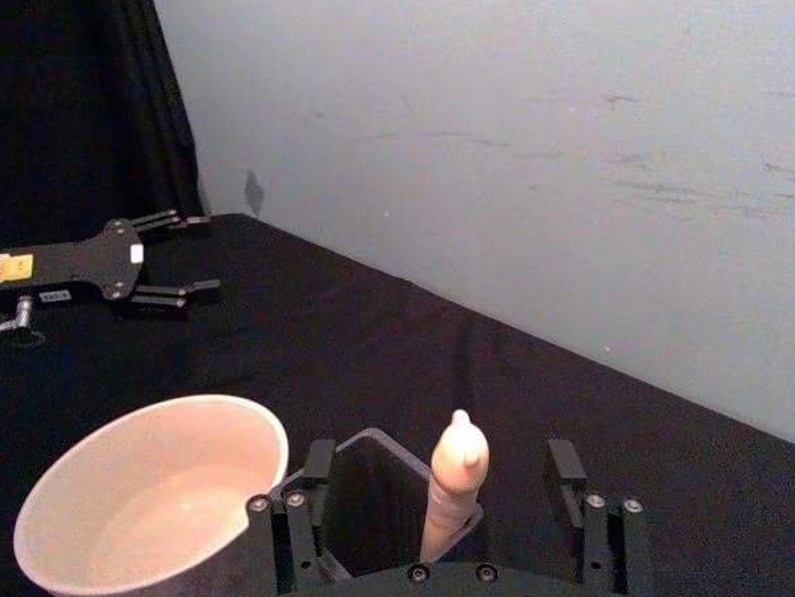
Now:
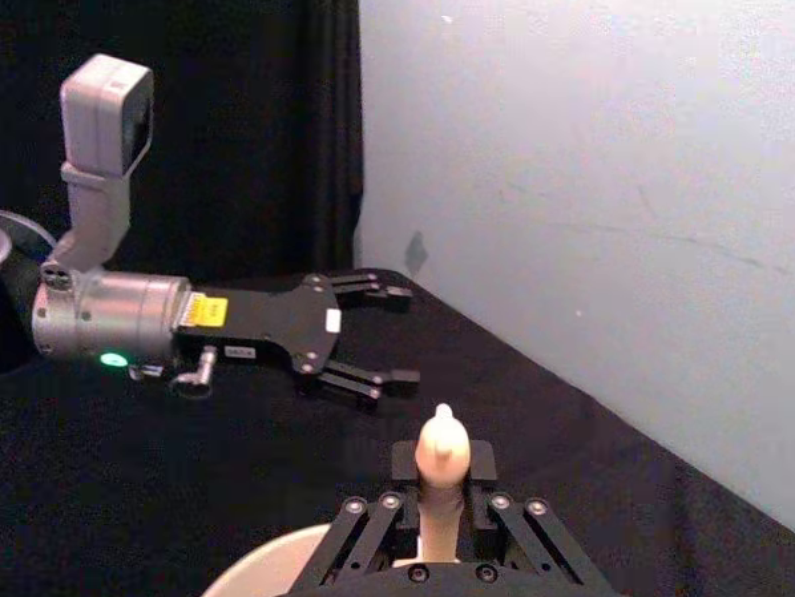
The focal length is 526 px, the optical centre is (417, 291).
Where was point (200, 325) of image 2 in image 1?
[8, 280]
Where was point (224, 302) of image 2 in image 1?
[29, 257]
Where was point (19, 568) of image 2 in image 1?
out of view
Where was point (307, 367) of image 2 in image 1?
[116, 294]
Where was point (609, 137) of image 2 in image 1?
[372, 55]
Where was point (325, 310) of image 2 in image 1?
[128, 246]
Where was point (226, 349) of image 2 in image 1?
[41, 295]
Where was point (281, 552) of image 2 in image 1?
[114, 433]
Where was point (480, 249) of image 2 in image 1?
[303, 176]
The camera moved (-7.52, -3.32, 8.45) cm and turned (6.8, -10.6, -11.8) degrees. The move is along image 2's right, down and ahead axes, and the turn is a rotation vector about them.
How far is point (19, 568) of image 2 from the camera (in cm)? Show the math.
In image 1: out of view, so can't triangulate
Estimated depth ≈ 29.7 cm
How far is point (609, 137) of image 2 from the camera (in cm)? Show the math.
In image 1: (372, 55)
Lens distortion: small
Without the rotation = (372, 55) rotated by (-6.8, 10.6, 11.8) degrees = (510, 130)
Shift in x = 510 - 609 = -99 px
Pixels from centre = 510 - 417 = 93 px
Depth = (focal length × move right - pixels from centre × move ahead) / shift = (526 × (-7.52) - 93 × 8.45) / (-99) = (-3955.52 - 785.85) / (-99) = -4741.37 / (-99) = 47.9 cm
